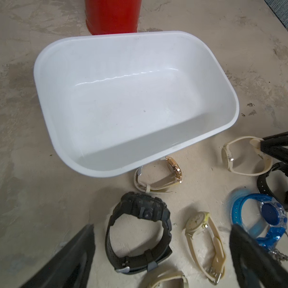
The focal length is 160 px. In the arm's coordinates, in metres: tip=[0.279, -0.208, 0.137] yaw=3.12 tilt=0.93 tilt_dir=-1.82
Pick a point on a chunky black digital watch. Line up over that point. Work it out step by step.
Chunky black digital watch: pixel (142, 209)
Spot straight below the gripper: (135, 224)
Offset right in the image ≈ 0.000 m
Offset up in the image ≈ 0.014 m
Image right, in the arm's axes = (cos(yaw), sin(yaw)) = (cos(3.12), sin(3.12)) = (-1.000, 0.022)
Image up, in the arm's axes = (-sin(yaw), cos(yaw)) = (-0.022, -1.000)
Move = offset right * image right + offset up * image up = 0.000 * (-1.000, 0.022) + 0.014 * (-0.022, -1.000) = (0.000, -0.014) m
Goal = tip + move = (0.279, -0.208) + (0.000, -0.014) = (0.279, -0.222) m
Length of the move = sqrt(0.000^2 + (-0.014)^2) = 0.014 m
Lined up before the move (within 0.02 m)? 0.014 < 0.02, so yes
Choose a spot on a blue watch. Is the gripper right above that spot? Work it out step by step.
Blue watch: pixel (269, 214)
Spot straight below the gripper: (135, 224)
Offset right in the image ≈ 0.196 m
Offset up in the image ≈ 0.011 m
Image right, in the arm's axes = (cos(yaw), sin(yaw)) = (cos(3.12), sin(3.12)) = (-1.000, 0.022)
Image up, in the arm's axes = (-sin(yaw), cos(yaw)) = (-0.022, -1.000)
Move = offset right * image right + offset up * image up = 0.196 * (-1.000, 0.022) + 0.011 * (-0.022, -1.000) = (-0.196, -0.007) m
Goal = tip + move = (0.279, -0.208) + (-0.196, -0.007) = (0.083, -0.215) m
Length of the move = sqrt((-0.196)^2 + (-0.007)^2) = 0.196 m
Lined up (within 0.02 m)? 0.196 >= 0.02, so no
